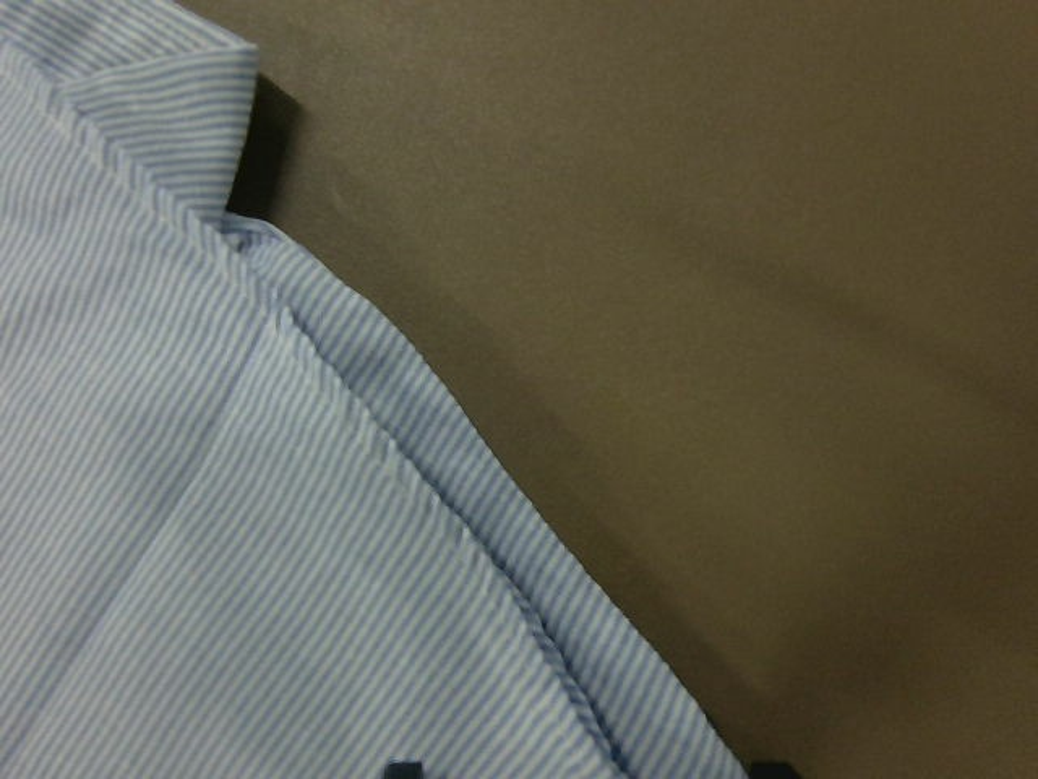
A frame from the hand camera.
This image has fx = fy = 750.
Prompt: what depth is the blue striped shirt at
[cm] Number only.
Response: 15.6

